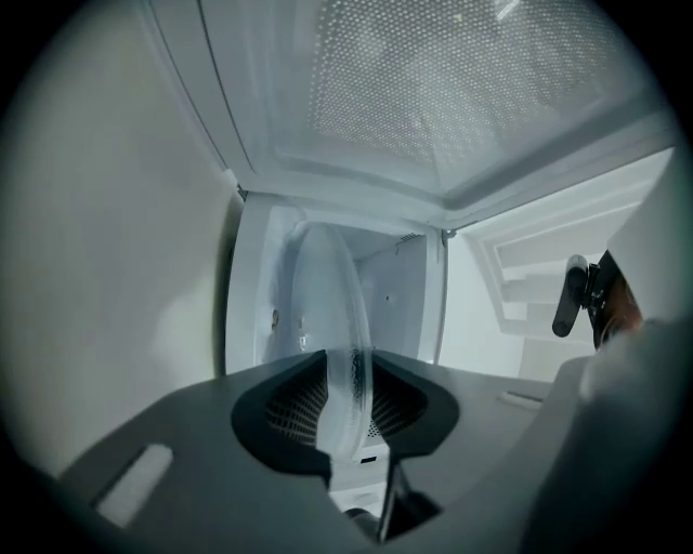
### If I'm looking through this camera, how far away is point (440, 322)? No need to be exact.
The distance between the lens and point (440, 322) is 18 cm.

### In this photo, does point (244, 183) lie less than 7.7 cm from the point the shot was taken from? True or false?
False

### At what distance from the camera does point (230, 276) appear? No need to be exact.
The camera sees point (230, 276) at a depth of 14 cm.

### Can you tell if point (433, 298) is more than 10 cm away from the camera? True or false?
True

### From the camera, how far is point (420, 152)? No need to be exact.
Point (420, 152) lies at roughly 9 cm from the camera.

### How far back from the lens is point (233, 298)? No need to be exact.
In this image, the depth of point (233, 298) is roughly 13 cm.

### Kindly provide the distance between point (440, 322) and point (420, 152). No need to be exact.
The Euclidean distance from point (440, 322) to point (420, 152) measures 18 cm.

